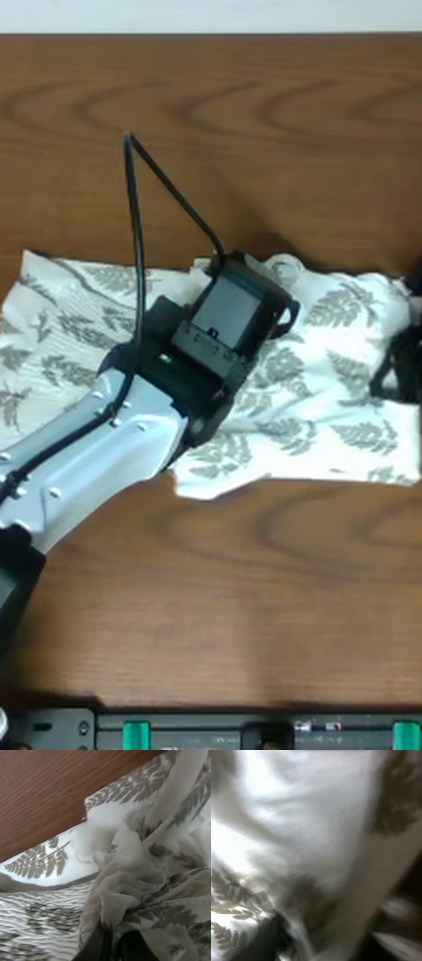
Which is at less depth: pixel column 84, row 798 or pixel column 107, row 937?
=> Pixel column 107, row 937
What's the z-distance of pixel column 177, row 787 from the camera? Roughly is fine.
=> 0.13 m
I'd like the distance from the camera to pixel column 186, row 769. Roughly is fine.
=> 0.13 m
